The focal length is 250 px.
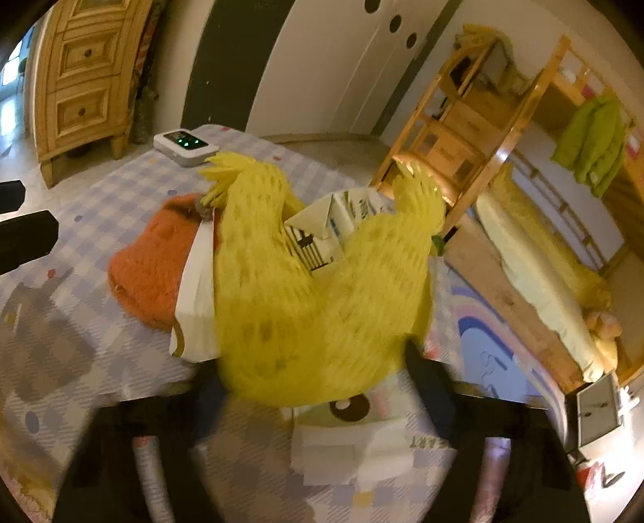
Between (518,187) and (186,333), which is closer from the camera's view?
(186,333)

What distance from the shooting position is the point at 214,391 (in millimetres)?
76

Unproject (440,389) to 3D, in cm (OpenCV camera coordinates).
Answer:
(4.1, 4.3, 7.2)

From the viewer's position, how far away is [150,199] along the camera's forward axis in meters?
0.202

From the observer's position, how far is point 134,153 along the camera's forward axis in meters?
0.878

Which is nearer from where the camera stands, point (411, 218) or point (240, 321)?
point (240, 321)

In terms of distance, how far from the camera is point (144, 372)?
112mm

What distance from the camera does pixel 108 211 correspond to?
17.1cm

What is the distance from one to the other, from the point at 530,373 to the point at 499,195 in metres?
1.319

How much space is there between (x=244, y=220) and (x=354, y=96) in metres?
1.938

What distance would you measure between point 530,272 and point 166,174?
1389 mm

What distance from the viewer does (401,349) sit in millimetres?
108

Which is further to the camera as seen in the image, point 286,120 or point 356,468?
point 286,120

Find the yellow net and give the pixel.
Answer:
(314, 298)

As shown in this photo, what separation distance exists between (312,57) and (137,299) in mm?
1444

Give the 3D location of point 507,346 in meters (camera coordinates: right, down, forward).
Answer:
(0.946, 0.418, 0.988)

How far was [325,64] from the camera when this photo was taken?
1.142 meters

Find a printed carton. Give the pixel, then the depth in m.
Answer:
(319,228), 0.146 m

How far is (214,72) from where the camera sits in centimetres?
74.7
